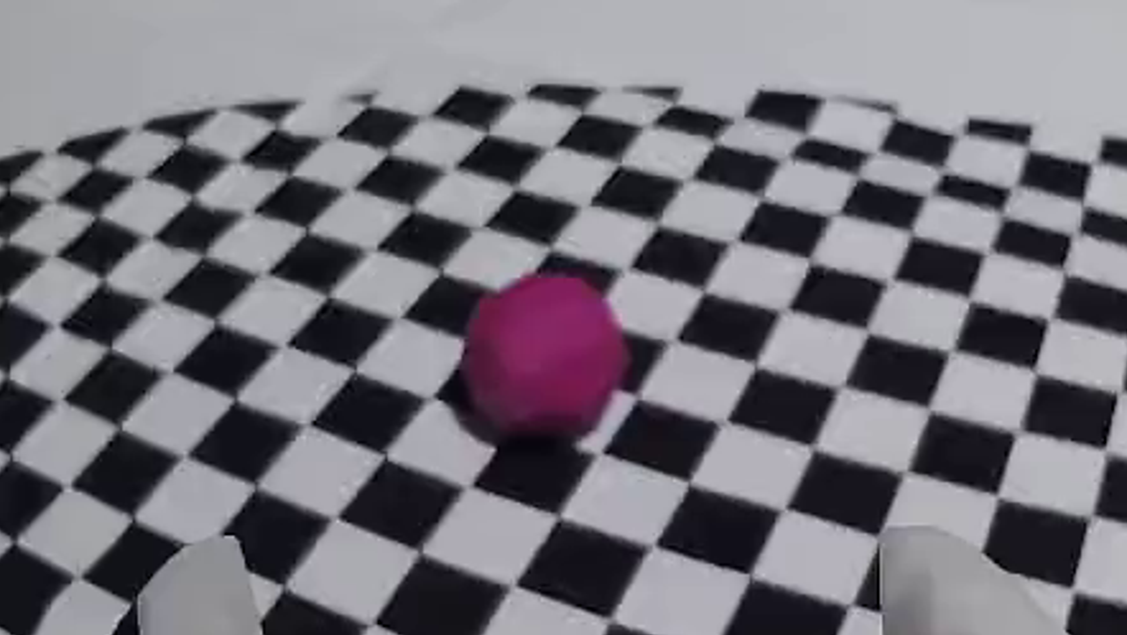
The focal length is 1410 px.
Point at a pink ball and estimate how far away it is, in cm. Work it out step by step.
Location: (544, 353)
Opposite edges: (539, 274), (545, 440)
Apparent span = sqrt((545 - 539)^2 + (440 - 274)^2) = 166 px
Actual span ≈ 3.4 cm
Distance from the camera = focal length * actual span / apparent span = 1410 * 3.4 / 166 = 28.9 cm
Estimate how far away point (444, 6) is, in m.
0.44
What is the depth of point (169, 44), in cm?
41.6
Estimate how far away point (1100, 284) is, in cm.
34.4
